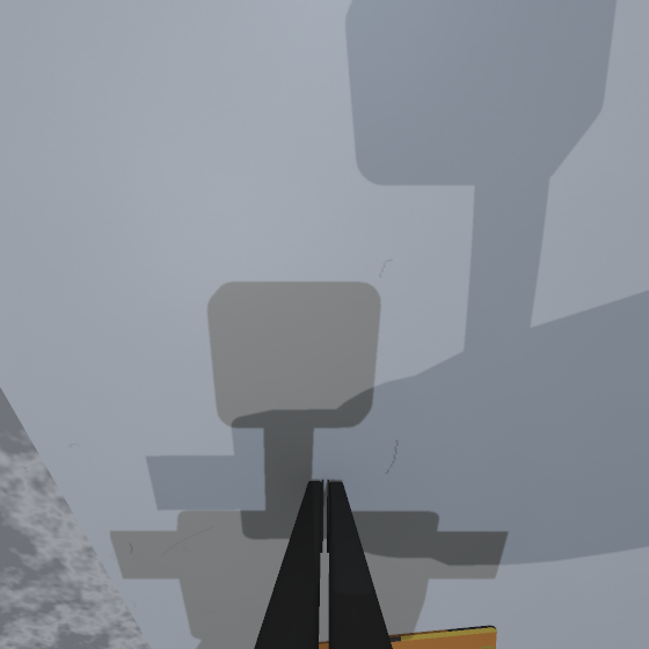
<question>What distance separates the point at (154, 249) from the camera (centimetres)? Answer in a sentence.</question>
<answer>The distance between the lens and the point at (154, 249) is 8.7cm.</answer>
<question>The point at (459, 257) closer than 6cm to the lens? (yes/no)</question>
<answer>No.</answer>
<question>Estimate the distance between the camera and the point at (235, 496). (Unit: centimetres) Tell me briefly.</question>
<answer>The scene depth at the point at (235, 496) is 11.8cm.</answer>
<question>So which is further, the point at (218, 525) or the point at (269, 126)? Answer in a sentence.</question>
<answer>Seen from the camera, of the point at (218, 525) and the point at (269, 126) the further one is the point at (218, 525).</answer>
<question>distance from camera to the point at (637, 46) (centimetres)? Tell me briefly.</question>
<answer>The point at (637, 46) sits 7.3cm from the camera.</answer>
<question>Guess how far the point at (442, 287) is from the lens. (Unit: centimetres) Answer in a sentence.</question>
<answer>The estimated depth of the point at (442, 287) from the camera is 9.2cm.</answer>
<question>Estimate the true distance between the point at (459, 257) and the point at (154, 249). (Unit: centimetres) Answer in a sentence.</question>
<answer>Measured in 3D, the distance from the point at (459, 257) to the point at (154, 249) is 7.3cm.</answer>
